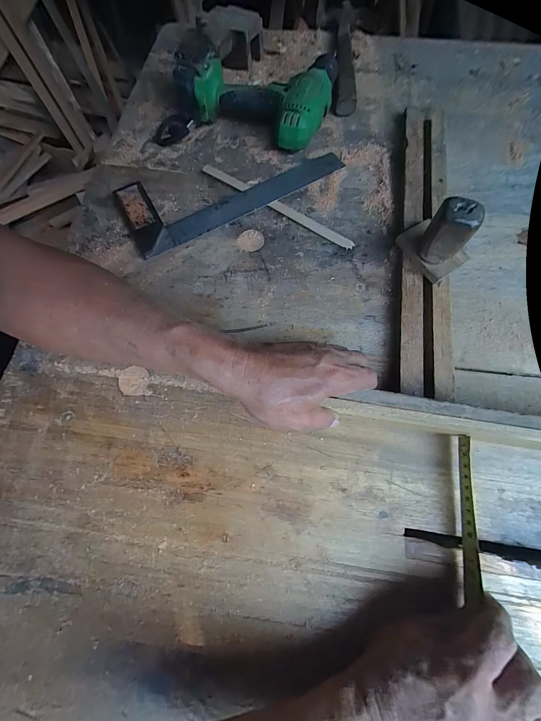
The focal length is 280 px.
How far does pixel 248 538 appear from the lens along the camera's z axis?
267 mm

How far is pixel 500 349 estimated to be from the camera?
321 mm

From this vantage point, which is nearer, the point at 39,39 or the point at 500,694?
the point at 500,694

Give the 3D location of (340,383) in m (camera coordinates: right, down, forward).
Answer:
(0.056, 0.019, 0.225)

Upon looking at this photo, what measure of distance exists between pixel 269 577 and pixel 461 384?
0.903 ft

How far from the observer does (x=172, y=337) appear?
0.701 feet

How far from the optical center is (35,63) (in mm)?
1296

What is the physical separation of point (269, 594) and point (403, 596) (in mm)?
118

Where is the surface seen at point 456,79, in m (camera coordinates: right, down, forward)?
(0.305, -0.461, 0.462)

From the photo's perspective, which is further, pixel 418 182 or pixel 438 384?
pixel 418 182

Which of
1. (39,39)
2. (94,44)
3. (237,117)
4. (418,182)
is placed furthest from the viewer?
(94,44)

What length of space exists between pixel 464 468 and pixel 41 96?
220.8 cm

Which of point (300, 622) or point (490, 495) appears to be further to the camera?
point (490, 495)

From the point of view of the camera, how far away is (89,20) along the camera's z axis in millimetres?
1541

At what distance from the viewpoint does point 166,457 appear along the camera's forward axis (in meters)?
0.29

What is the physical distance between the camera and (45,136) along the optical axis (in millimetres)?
1473

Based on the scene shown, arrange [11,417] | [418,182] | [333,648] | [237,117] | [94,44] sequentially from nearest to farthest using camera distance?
[333,648] → [11,417] → [418,182] → [237,117] → [94,44]

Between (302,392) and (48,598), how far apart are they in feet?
0.97

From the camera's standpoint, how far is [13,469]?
291 millimetres

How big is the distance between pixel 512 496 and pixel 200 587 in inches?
12.16

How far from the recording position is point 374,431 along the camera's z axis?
293 millimetres

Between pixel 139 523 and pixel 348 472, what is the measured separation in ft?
0.69

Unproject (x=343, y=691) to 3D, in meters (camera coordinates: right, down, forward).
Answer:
(0.053, 0.238, 0.203)
